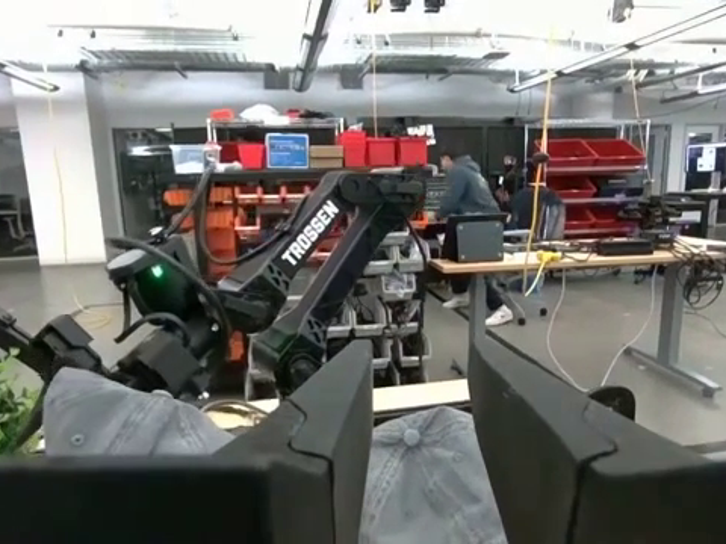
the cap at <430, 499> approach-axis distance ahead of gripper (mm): 198
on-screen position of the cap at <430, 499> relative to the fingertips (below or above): below
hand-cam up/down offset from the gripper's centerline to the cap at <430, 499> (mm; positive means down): +244
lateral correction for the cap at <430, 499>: right
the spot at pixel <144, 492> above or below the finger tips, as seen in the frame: below
